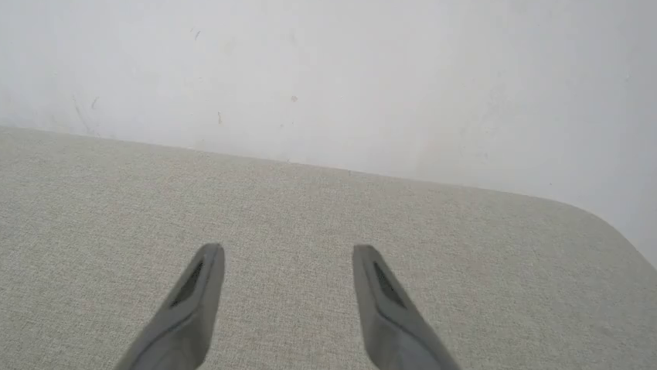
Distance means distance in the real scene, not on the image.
Straight-line distance, the point at <203, 310> to the point at <386, 280>: 5 centimetres.
Straight-line distance, the point at <604, 10> to the point at <441, 113>: 23 centimetres.
Straight-line distance, the point at <564, 53> to the point at <420, 222>: 34 centimetres.
